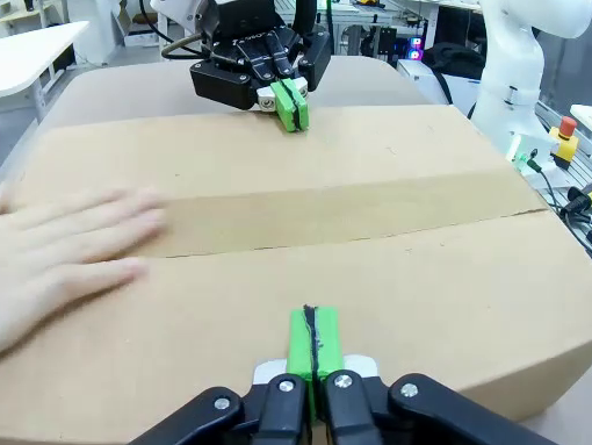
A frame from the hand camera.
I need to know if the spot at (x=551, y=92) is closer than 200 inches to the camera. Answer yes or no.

yes

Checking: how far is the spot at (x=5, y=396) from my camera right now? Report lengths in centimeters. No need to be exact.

about 13 centimeters

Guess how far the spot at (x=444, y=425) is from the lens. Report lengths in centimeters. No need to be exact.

about 9 centimeters

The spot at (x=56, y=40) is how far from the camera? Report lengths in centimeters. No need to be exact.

about 94 centimeters

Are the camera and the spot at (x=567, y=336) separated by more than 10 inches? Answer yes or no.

no

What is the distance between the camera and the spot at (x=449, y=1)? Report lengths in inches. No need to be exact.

about 73 inches

